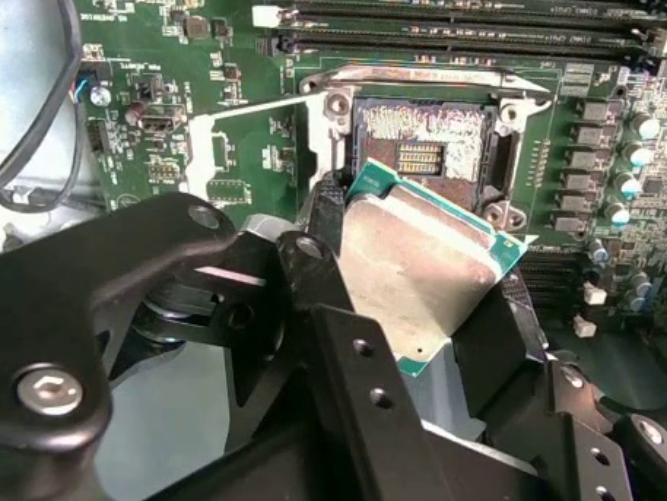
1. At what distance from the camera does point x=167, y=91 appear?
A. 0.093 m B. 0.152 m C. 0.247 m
C. 0.247 m
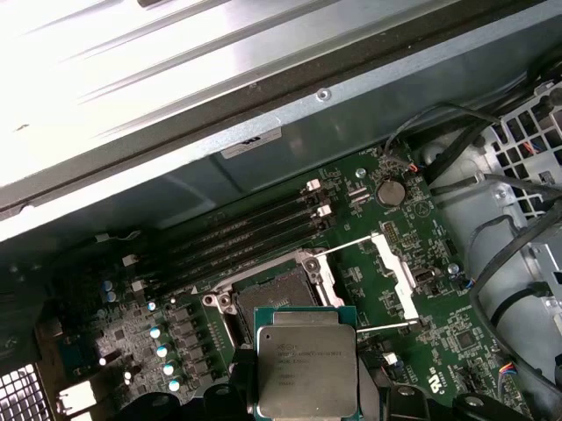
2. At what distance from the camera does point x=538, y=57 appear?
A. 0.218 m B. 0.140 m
A. 0.218 m
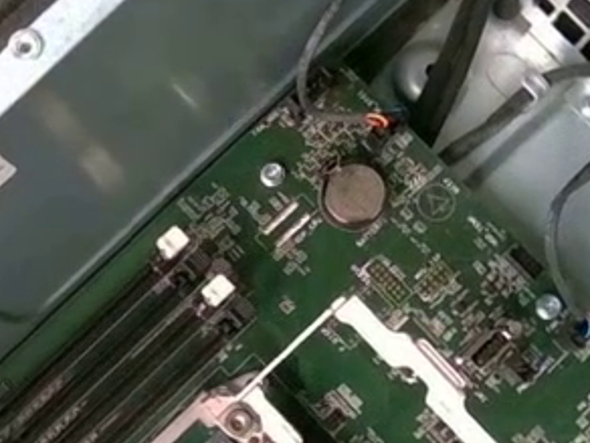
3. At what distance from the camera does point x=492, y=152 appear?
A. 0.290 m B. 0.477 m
A. 0.290 m
